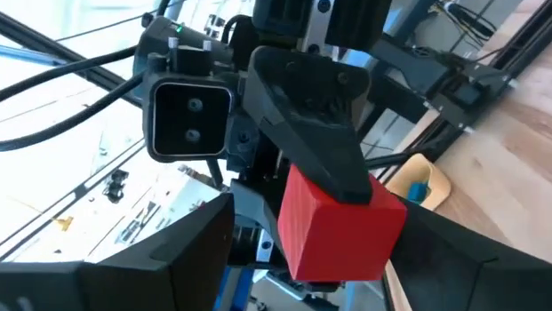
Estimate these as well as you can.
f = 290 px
**How far is point (364, 188) from where the picture was taken?
[a] 150mm [b] 42mm [c] 80mm**
c

**Where along the depth axis is point (513, 39), counting from the camera?
[a] 88mm [b] 164mm [c] 571mm [d] 306mm**
c

**Checking: how far is the cube at (339, 230) from my camera right now?
[a] 222mm [b] 136mm [c] 83mm**
c

**Need to know if point (486, 255) is further from the camera than point (379, 174).
[a] No [b] Yes**
a

**Could you estimate how far point (190, 52) is from the camera?
[a] 1492mm [b] 329mm [c] 701mm [d] 155mm**
d

**Distance of point (372, 164) from the lens?
[a] 1289mm [b] 657mm**
b

**What depth would a depth sensor at the camera report for point (463, 280)?
[a] 38mm [b] 62mm**
b

**How far apart are point (190, 52) and the cube at (339, 230) in real space, point to point?
[a] 248mm [b] 123mm**
b

